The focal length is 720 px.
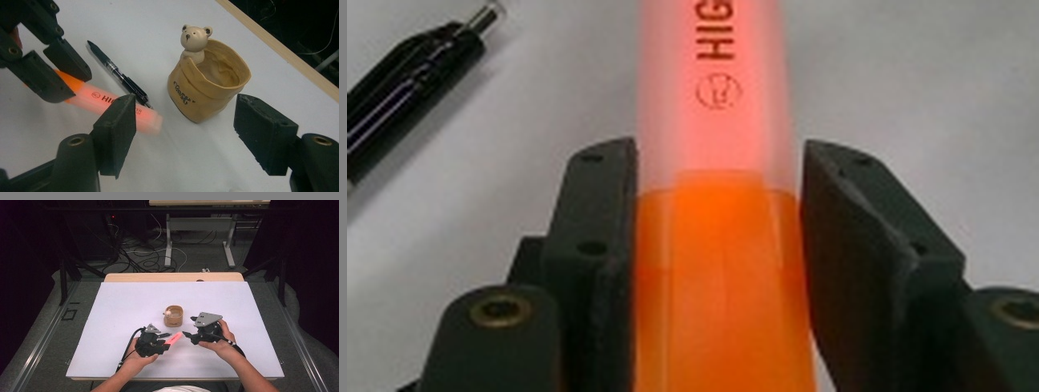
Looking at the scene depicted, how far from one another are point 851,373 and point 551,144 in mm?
99

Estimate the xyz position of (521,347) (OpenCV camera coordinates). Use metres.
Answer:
(-0.015, 0.013, 0.063)

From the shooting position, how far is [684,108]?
0.100 meters

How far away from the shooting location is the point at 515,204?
156mm

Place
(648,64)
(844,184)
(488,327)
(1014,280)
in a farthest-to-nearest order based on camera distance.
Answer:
(1014,280)
(648,64)
(844,184)
(488,327)

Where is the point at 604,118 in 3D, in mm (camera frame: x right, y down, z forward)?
(-21, -18, 170)

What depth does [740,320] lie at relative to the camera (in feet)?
0.279

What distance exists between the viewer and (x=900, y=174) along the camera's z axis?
7.41 inches

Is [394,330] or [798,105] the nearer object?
[394,330]

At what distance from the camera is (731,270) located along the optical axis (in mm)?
88

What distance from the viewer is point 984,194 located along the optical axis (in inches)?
7.62

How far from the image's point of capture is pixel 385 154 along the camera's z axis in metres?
0.149

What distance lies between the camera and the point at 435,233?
0.489 ft

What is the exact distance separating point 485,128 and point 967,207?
12.3cm

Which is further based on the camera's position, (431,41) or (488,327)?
(431,41)

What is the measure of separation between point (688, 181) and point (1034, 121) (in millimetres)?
151

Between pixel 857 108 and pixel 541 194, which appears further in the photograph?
pixel 857 108

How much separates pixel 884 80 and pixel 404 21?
12.4cm

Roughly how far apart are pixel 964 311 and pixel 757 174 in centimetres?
3.4

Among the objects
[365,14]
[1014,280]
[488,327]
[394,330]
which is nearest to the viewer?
[488,327]

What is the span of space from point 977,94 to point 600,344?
0.165 metres

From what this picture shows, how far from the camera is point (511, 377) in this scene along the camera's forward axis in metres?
0.060

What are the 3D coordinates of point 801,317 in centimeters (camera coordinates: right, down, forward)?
(1.3, 1.5, 8.8)
